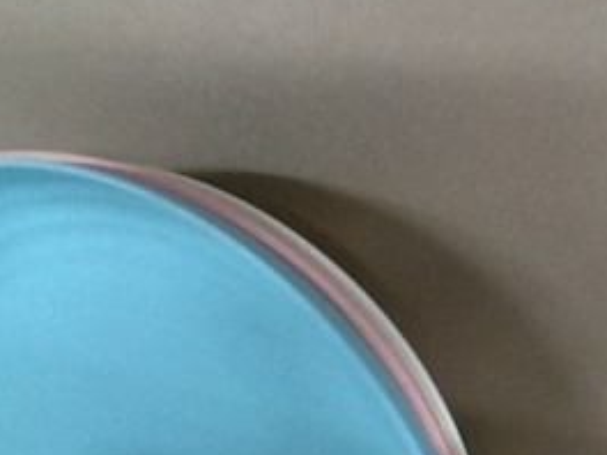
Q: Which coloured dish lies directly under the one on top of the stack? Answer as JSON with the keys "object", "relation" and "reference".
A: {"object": "pink plate", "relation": "under", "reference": "blue plate"}
Q: From where this photo was taken, how far away is the spot at (323, 187)? No need to be exact.
A: 227 millimeters
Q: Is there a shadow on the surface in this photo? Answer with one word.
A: Yes
Q: What's the distance to the spot at (325, 1) from the camera position? No need to be exact.
A: 220 millimeters
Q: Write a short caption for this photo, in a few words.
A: Stacked plates on a plain surface
Q: At what distance from the camera does the pink plate seen at (309, 265) appear? No need to be exact.
A: 192 millimeters
